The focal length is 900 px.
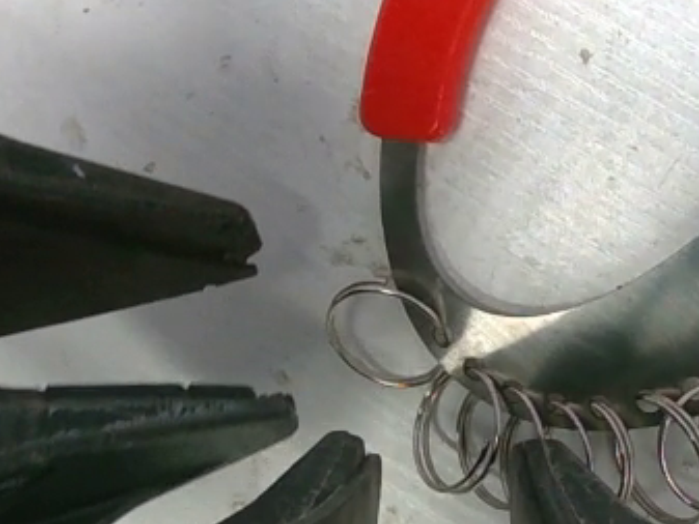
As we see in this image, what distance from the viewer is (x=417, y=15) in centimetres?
14.9

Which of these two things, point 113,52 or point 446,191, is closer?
point 446,191

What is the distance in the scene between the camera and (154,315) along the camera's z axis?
0.201 m

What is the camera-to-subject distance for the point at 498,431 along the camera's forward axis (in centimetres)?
15.9

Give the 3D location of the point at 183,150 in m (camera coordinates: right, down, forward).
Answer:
(-0.032, -0.022, 0.186)

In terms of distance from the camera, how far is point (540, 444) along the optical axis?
5.06 inches

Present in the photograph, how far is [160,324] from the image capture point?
20.1 centimetres

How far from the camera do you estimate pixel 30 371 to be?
0.227 meters

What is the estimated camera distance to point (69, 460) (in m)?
0.118

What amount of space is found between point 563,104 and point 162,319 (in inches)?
3.95

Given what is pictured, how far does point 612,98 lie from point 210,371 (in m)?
0.103

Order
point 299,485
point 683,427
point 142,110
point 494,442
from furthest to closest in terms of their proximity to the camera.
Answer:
point 142,110 → point 494,442 → point 683,427 → point 299,485

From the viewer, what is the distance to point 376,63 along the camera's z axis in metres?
0.155

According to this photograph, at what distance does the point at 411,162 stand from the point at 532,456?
0.060 meters

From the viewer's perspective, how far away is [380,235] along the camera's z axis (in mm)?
167

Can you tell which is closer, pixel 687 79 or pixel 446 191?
pixel 687 79

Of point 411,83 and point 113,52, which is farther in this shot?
point 113,52

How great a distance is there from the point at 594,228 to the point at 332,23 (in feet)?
0.191

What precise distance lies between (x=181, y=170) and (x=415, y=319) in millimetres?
58

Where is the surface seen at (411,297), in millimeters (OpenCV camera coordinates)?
(12, 7, 165)

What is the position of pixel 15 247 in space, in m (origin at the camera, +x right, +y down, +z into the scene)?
(-0.048, -0.002, 0.137)

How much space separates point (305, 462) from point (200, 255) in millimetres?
42

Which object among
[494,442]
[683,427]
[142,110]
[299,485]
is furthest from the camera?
[142,110]
